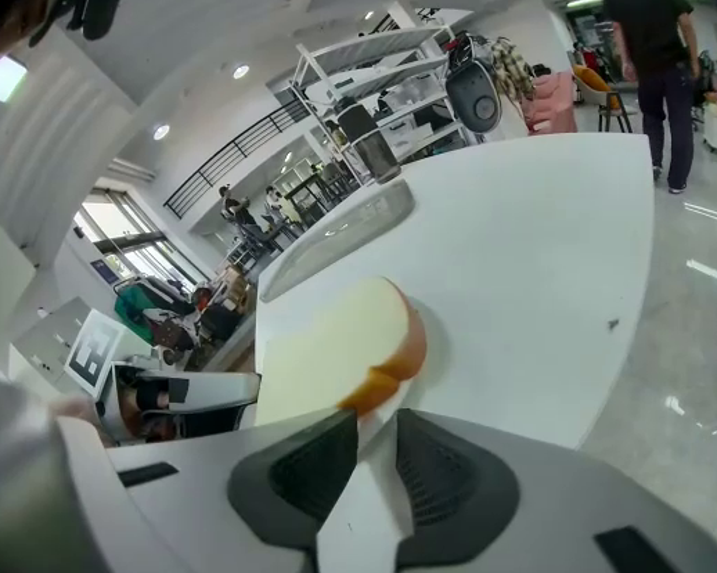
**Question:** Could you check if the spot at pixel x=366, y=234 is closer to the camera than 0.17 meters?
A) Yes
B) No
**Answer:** B)

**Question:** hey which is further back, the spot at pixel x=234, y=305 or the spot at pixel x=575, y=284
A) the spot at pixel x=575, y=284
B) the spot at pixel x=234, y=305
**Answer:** B)

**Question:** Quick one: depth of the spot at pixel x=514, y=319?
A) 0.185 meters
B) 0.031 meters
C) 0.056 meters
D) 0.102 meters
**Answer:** D)

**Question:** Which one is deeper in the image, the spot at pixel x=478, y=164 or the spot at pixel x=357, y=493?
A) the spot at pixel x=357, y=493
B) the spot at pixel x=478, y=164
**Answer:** B)

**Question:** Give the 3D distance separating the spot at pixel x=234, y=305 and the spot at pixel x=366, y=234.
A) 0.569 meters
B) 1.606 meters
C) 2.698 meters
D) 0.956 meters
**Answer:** C)

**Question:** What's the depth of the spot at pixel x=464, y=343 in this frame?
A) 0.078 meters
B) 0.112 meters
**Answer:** B)

